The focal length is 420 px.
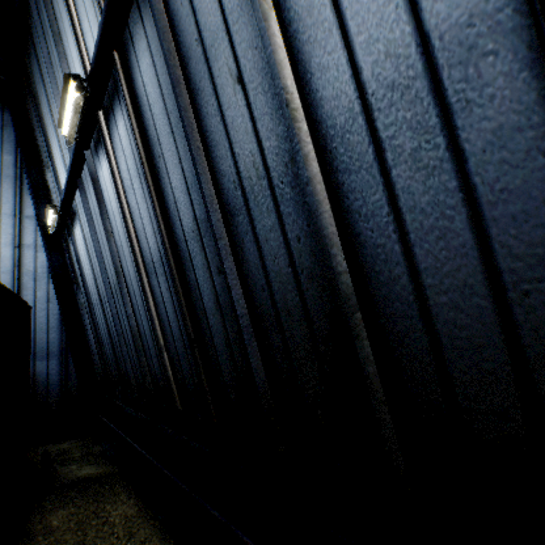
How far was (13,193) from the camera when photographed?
508 inches

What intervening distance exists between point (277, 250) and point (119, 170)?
13.4ft

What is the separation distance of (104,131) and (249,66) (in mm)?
4161

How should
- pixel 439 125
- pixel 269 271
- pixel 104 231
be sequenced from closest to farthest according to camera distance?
pixel 439 125, pixel 269 271, pixel 104 231

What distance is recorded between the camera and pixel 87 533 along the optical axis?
5.67m

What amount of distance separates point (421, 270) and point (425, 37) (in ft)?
3.45

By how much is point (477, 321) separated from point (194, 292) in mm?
3371

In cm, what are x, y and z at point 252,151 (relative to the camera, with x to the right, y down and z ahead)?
(-15, -91, 314)

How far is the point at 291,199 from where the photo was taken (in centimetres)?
287

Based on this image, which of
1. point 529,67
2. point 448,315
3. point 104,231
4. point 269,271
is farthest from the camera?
point 104,231

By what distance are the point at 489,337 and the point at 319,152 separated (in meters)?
1.39

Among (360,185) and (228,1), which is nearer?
(360,185)

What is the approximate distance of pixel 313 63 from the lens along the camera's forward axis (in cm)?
241

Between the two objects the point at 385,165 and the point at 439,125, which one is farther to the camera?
the point at 385,165

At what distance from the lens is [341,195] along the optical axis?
2460 millimetres

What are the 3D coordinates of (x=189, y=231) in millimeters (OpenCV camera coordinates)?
(-892, -448, 4491)

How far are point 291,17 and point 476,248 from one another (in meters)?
1.73

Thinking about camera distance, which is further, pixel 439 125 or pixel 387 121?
pixel 387 121

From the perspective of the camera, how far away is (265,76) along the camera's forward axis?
111 inches

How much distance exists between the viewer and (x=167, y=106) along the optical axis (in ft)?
14.0

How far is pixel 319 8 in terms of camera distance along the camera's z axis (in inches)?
90.2

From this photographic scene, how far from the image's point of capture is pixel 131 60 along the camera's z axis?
484 cm

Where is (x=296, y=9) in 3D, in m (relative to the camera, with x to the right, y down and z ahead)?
(0.14, -1.53, 2.43)
